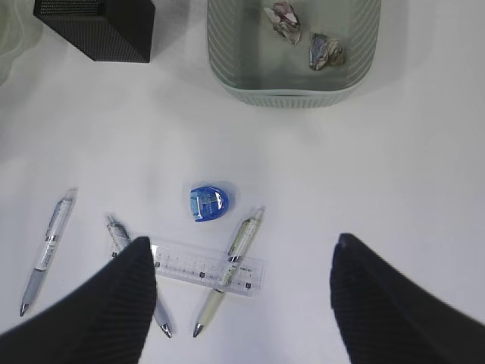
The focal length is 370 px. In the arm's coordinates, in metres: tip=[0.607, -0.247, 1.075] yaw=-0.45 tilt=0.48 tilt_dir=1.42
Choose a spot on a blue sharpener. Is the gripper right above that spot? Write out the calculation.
Blue sharpener: at (209, 201)
Going straight down, the gripper lands at: (275, 199)
Error right in the picture ≈ -0.071 m
Error up in the picture ≈ -0.001 m
Picture right, in the arm's axes = (cos(yaw), sin(yaw)) = (cos(-0.45), sin(-0.45)) = (0.900, -0.435)
Picture up, in the arm's axes = (-sin(yaw), cos(yaw)) = (0.435, 0.900)
Move = error right × picture right + error up × picture up = -0.071 × (0.900, -0.435) + (-0.001) × (0.435, 0.900) = (-0.064, 0.030) m
New position = tip + move = (0.607, -0.247) + (-0.064, 0.030) = (0.543, -0.217) m
Distance to move = √((-0.064)² + 0.030²) = 0.071 m
Lined up (within 0.02 m)? 0.071 ≥ 0.02, so no
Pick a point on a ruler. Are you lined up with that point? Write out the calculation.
Ruler: at (195, 265)
Going straight down, the gripper lands at: (275, 199)
Error right in the picture ≈ -0.088 m
Error up in the picture ≈ -0.071 m
Picture right, in the arm's axes = (cos(yaw), sin(yaw)) = (cos(-0.45), sin(-0.45)) = (0.900, -0.435)
Picture up, in the arm's axes = (-sin(yaw), cos(yaw)) = (0.435, 0.900)
Move = error right × picture right + error up × picture up = -0.088 × (0.900, -0.435) + (-0.071) × (0.435, 0.900) = (-0.110, -0.026) m
New position = tip + move = (0.607, -0.247) + (-0.110, -0.026) = (0.497, -0.273) m
Distance to move = √((-0.110)² + (-0.026)²) = 0.113 m
Lined up (within 0.02 m)? 0.113 ≥ 0.02, so no
